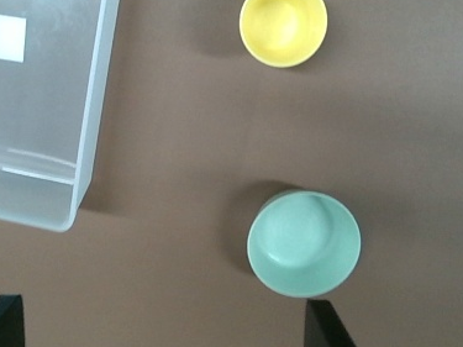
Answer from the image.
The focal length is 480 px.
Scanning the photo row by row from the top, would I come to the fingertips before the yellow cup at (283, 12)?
No.
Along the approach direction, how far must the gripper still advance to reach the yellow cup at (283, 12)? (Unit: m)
0.345 metres.
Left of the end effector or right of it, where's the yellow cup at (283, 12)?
Right.
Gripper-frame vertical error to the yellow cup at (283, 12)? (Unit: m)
0.169 metres up.
